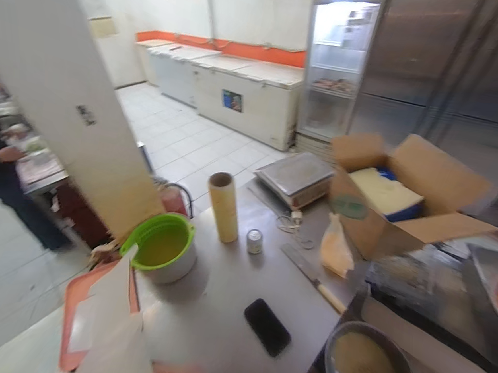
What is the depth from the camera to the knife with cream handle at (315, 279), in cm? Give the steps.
Edge pixels: (283, 244), (344, 312)
Real size across the line of sight ~ 34.0 cm
Size in the image = sqrt((344 - 283)**2 + (312 - 244)**2) = 91 px
Focal length ~ 220 px
Distance from the camera = focal length * real size / size in the image = 220 * 34.0 / 91 = 82.2 cm
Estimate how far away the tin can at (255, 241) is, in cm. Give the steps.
Edge pixels: (254, 228), (254, 254)
Real size across the line of sight ~ 10.2 cm
Size in the image = 254 - 228 = 26 px
Distance from the camera = focal length * real size / size in the image = 220 * 10.2 / 26 = 86.3 cm
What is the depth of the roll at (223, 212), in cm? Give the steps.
Edge pixels: (219, 171), (228, 243)
Real size across the line of sight ~ 27.0 cm
Size in the image = sqrt((228 - 219)**2 + (243 - 171)**2) = 73 px
Distance from the camera = focal length * real size / size in the image = 220 * 27.0 / 73 = 81.4 cm
